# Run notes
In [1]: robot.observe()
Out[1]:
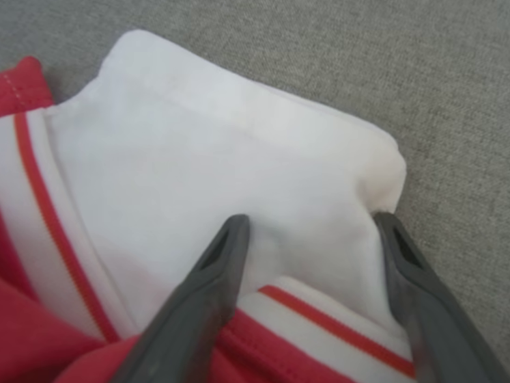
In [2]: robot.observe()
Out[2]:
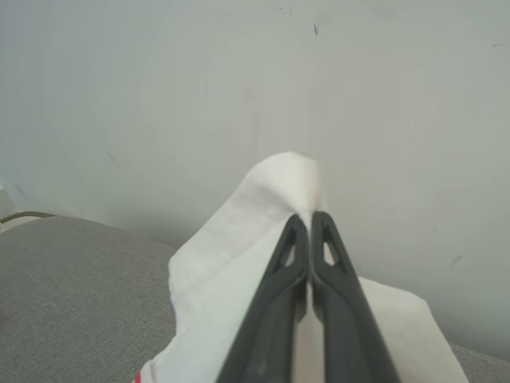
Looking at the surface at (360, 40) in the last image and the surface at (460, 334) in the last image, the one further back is the surface at (460, 334) in the last image.
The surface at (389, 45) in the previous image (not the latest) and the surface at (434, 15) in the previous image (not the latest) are 2.4 cm apart.
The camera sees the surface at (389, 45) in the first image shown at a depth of 10.7 cm.
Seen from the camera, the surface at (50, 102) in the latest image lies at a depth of 43.8 cm.
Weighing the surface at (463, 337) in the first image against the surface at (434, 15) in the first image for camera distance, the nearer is the surface at (463, 337) in the first image.
